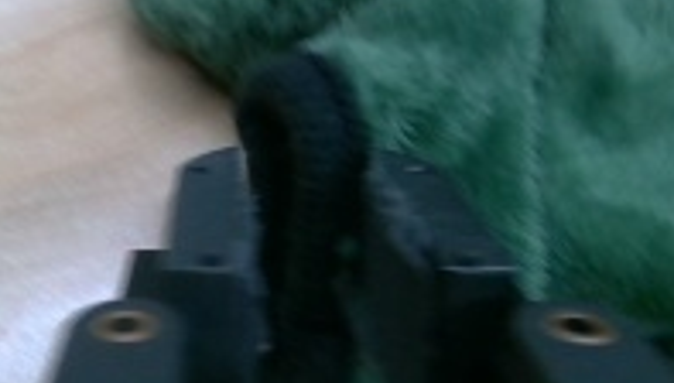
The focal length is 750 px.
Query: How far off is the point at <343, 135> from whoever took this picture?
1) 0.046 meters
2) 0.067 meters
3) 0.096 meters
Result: 3)
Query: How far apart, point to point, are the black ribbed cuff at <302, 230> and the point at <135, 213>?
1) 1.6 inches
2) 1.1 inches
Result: 1)
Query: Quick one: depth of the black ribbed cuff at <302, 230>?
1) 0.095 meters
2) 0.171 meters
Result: 1)
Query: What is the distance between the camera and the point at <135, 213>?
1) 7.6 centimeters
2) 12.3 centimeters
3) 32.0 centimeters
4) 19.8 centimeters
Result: 2)
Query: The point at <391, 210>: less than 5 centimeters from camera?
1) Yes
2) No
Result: 2)
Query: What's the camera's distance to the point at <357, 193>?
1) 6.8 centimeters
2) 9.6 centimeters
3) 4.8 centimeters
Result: 2)
